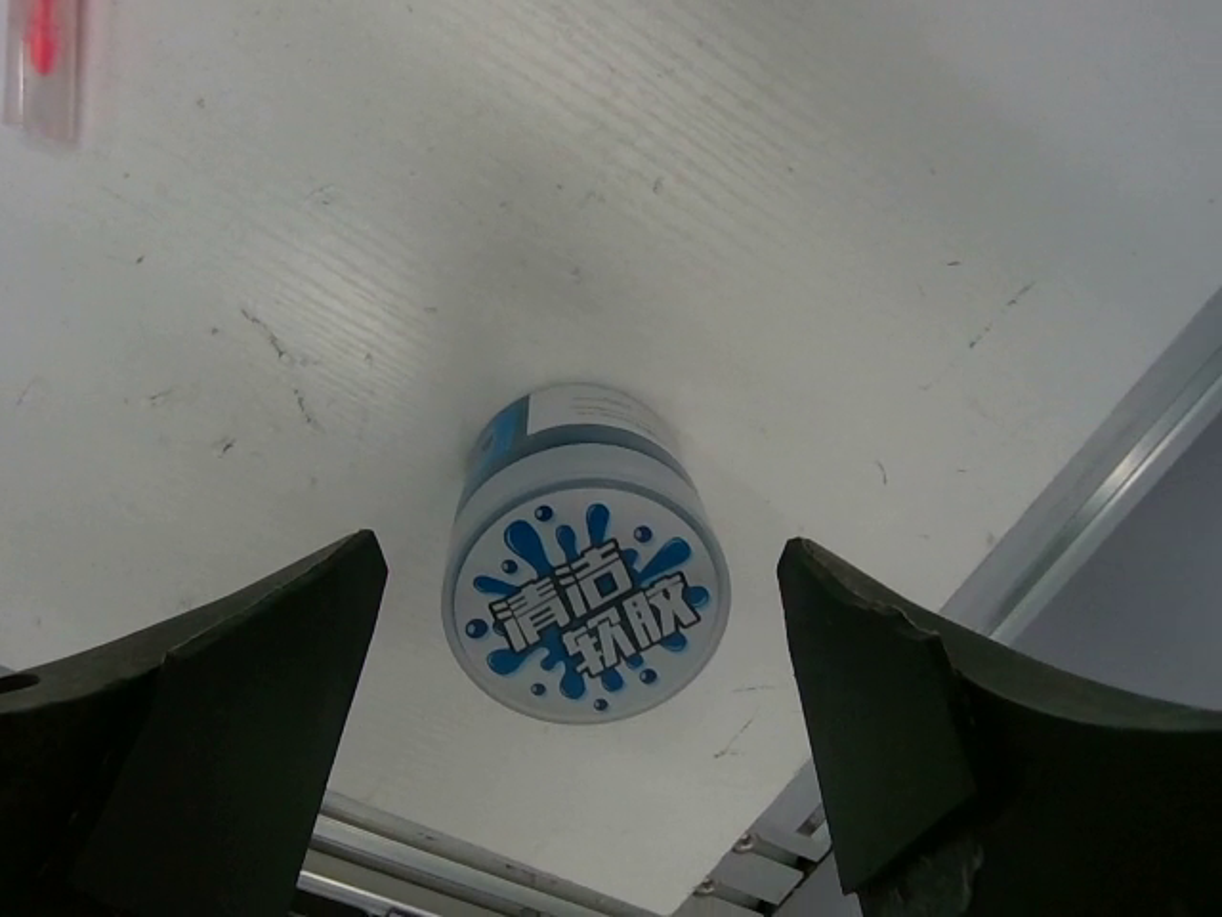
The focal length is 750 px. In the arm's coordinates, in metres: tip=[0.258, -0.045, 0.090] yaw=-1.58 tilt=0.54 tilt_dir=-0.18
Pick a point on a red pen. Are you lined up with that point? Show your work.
Red pen: pixel (41, 71)
Where the gripper would land: (577, 536)
Offset right in the image ≈ -0.122 m
Offset up in the image ≈ 0.094 m
Image right, in the arm's axes = (cos(yaw), sin(yaw)) = (cos(-1.58), sin(-1.58)) = (-0.009, -1.000)
Image up, in the arm's axes = (-sin(yaw), cos(yaw)) = (1.000, -0.009)
Move = offset right × image right + offset up × image up = -0.122 × (-0.009, -1.000) + 0.094 × (1.000, -0.009) = (0.095, 0.121) m
Goal = tip + move = (0.258, -0.045) + (0.095, 0.121) = (0.353, 0.076) m
Distance to move = √(0.095² + 0.121²) = 0.154 m
Lined up (within 0.02 m)? 0.154 ≥ 0.02, so no
